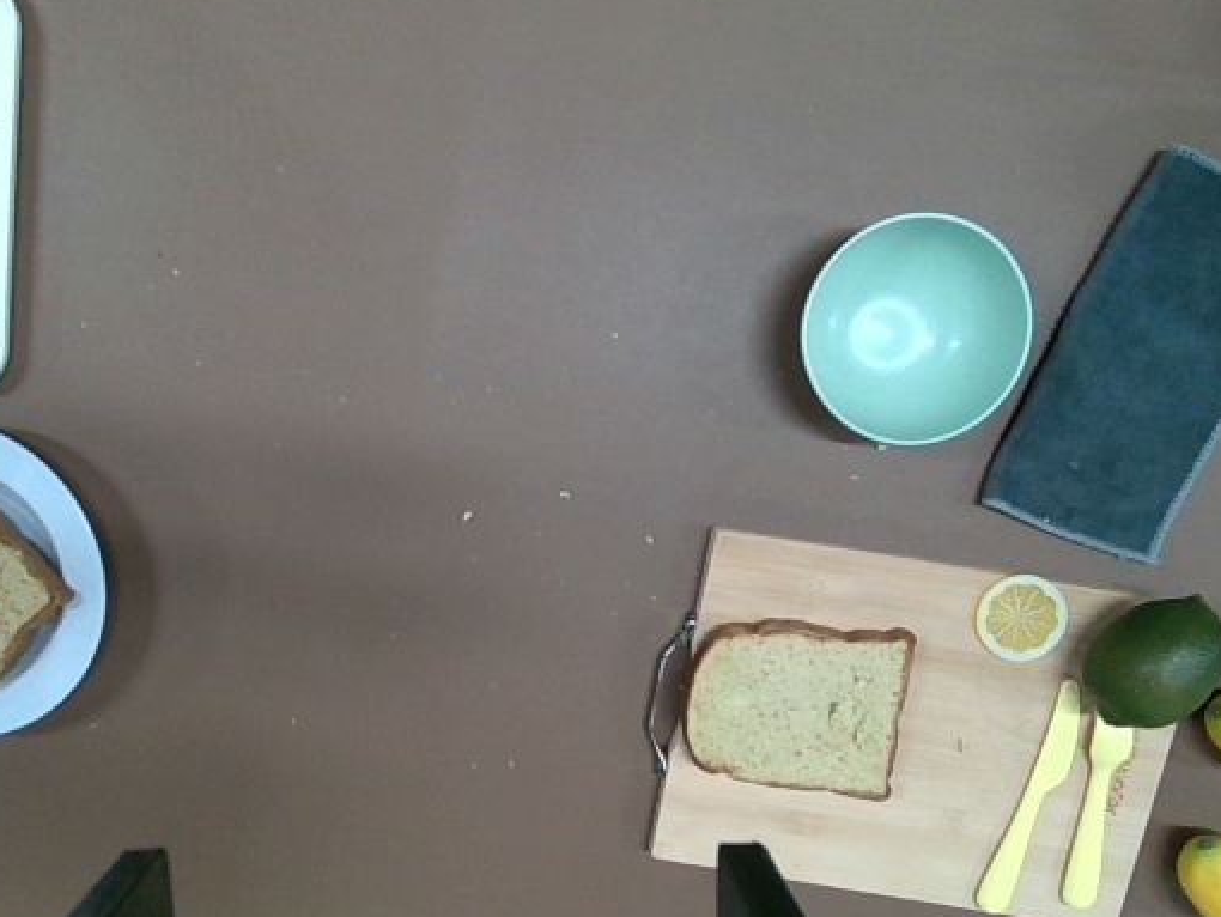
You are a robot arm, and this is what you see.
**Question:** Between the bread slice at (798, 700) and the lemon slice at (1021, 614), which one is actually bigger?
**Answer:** The bread slice.

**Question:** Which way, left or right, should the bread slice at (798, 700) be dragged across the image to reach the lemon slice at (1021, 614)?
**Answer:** Right.

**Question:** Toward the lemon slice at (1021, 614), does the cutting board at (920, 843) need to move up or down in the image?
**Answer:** Up.

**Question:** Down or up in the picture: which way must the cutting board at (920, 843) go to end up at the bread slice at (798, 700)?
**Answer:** Up.

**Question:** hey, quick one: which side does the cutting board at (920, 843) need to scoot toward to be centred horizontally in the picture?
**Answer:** Left.

